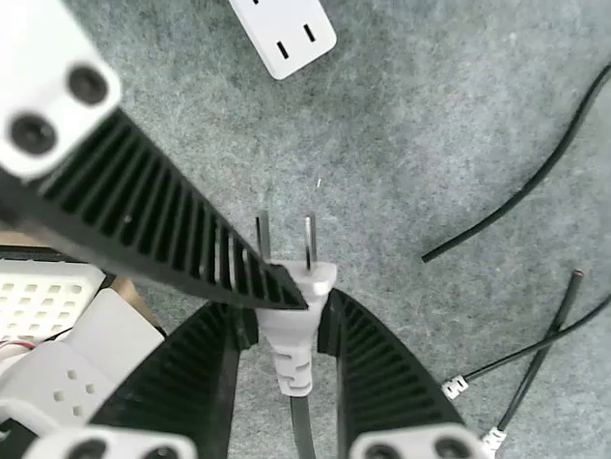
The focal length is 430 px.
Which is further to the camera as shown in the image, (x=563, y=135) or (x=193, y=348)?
(x=563, y=135)

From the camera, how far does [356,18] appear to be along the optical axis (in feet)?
0.61

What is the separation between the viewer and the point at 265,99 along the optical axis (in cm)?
19.8

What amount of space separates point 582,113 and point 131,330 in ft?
0.76

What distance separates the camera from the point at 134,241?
0.07m

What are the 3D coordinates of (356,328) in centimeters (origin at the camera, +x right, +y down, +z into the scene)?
(1.3, 2.5, 10.9)

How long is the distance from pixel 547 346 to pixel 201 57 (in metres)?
0.25

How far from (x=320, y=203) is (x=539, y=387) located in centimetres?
19.1

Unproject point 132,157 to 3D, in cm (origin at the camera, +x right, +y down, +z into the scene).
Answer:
(-2.8, -1.2, 7.2)

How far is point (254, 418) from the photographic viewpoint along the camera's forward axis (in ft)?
0.91

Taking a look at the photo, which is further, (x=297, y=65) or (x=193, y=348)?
(x=297, y=65)

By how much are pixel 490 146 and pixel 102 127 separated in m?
0.19

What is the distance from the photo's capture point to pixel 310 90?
0.20 m

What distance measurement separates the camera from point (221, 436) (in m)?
0.09

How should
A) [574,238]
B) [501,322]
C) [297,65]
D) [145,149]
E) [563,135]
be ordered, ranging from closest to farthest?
[145,149] → [297,65] → [563,135] → [574,238] → [501,322]

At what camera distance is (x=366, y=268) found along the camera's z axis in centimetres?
23.5

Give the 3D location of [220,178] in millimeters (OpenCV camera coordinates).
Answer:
(-41, -25, 212)

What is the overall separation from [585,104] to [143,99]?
0.20 metres

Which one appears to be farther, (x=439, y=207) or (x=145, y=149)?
(x=439, y=207)

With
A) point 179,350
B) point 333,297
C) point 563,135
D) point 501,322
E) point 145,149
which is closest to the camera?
point 145,149

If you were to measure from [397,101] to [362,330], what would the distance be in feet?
0.42

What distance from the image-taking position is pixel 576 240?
0.764ft

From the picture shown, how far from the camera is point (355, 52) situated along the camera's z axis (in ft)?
0.63
